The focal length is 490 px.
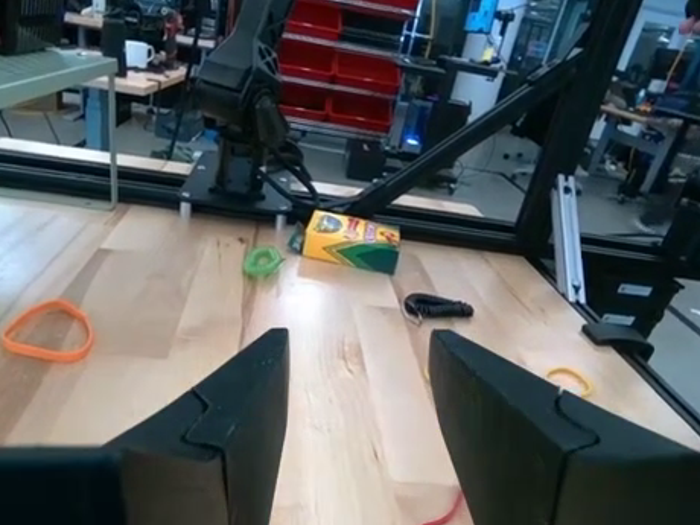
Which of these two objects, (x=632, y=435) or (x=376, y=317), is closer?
(x=632, y=435)

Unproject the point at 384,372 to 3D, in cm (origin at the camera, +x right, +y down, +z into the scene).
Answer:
(2.4, 7.9, 35.6)

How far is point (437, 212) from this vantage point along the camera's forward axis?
2.163ft

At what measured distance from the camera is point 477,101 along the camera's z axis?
12.395 feet

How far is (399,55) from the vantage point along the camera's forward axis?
3.60 meters

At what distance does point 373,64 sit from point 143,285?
3.52m

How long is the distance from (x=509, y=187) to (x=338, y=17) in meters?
1.80

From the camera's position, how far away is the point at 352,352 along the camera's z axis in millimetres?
371

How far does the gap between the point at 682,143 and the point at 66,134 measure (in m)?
4.29

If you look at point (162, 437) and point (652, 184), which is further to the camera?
point (652, 184)

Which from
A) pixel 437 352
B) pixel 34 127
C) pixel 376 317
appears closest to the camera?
pixel 437 352

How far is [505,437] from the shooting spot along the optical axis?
0.07 m

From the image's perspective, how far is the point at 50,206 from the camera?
49.2 cm

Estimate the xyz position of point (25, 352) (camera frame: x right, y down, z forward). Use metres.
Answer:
(-0.204, 0.056, 0.293)

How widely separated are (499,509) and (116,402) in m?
0.26

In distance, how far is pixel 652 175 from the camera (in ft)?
12.81

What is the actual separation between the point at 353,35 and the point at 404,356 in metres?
3.66

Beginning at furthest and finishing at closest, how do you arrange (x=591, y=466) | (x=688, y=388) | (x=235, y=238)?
1. (x=688, y=388)
2. (x=235, y=238)
3. (x=591, y=466)

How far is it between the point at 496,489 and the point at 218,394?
0.148 feet

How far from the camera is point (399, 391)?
34.0 cm

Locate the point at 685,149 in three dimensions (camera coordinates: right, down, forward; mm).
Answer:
(2540, -853, 3896)

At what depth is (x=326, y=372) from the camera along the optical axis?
1.123 feet

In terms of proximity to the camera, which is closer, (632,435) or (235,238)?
(632,435)
